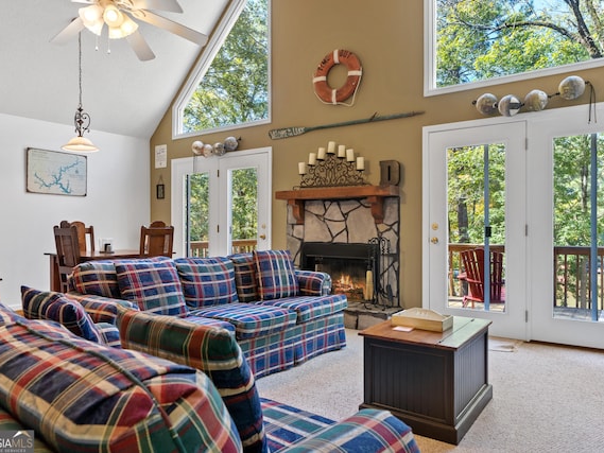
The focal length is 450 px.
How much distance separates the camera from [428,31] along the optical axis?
4568 mm

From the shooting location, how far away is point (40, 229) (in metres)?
5.83

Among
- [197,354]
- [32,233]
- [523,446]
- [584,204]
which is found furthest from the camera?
[32,233]

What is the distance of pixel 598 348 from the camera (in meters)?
3.76

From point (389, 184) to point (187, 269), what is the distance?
2.35 m

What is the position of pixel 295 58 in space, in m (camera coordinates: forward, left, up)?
(5.52, 0.08, 2.04)

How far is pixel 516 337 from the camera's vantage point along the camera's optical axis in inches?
162

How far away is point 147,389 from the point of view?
0.64m

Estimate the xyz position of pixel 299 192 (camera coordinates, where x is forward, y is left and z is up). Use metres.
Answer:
(5.18, 0.02, 0.39)

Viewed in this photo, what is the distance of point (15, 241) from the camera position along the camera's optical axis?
5.60 m

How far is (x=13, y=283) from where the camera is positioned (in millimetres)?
5568

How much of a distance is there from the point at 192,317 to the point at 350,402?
1133 millimetres

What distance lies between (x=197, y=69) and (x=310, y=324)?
4578mm

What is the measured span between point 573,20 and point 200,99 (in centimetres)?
473

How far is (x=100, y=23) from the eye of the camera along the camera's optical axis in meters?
3.34

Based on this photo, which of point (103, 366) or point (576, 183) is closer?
point (103, 366)

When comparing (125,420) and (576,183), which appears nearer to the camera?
(125,420)

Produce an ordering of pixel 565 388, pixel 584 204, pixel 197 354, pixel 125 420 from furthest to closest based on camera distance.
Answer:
pixel 584 204 → pixel 565 388 → pixel 197 354 → pixel 125 420

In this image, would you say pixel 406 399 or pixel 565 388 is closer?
pixel 406 399

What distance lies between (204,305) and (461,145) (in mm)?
2839

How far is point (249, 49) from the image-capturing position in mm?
6104

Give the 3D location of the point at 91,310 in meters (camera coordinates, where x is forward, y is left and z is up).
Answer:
(2.41, 1.11, -0.44)

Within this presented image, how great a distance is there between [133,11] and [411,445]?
3462 mm
